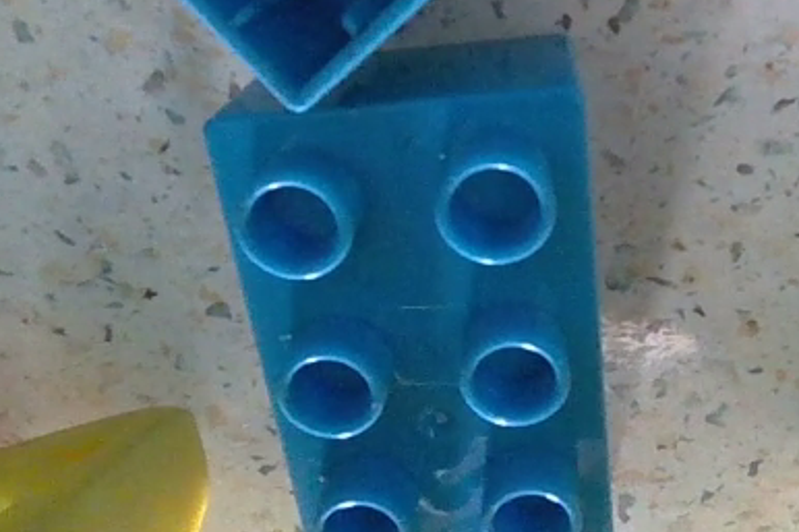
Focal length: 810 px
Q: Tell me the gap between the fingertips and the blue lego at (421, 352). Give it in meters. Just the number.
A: 0.029
